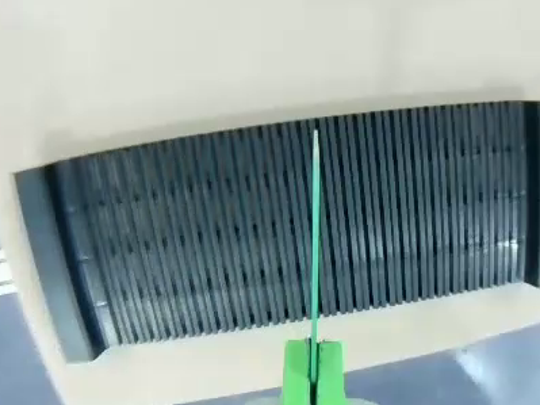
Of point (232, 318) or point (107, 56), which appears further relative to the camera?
point (232, 318)

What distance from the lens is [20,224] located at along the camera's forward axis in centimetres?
42.3

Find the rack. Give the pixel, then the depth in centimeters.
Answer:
(142, 239), 41.1 centimeters

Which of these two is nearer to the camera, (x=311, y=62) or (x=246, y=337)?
(x=311, y=62)

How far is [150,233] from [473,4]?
0.36 meters

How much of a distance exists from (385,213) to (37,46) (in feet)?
1.14

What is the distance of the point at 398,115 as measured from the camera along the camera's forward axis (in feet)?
1.31

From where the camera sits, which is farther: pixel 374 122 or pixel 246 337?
pixel 246 337

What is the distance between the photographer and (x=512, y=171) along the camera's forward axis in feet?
1.35

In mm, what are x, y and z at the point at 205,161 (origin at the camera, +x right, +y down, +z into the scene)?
(-54, -34, 399)

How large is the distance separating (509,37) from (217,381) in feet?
1.47

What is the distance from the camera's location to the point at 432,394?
5.015 feet

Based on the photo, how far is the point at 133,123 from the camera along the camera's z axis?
41.1 centimetres

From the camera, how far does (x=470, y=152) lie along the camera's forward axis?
16.05 inches

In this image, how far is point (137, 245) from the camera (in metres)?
0.41

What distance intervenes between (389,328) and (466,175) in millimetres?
171

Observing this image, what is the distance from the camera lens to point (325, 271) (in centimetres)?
42.8

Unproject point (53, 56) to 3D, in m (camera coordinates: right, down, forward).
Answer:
(-0.194, -0.132, 0.392)
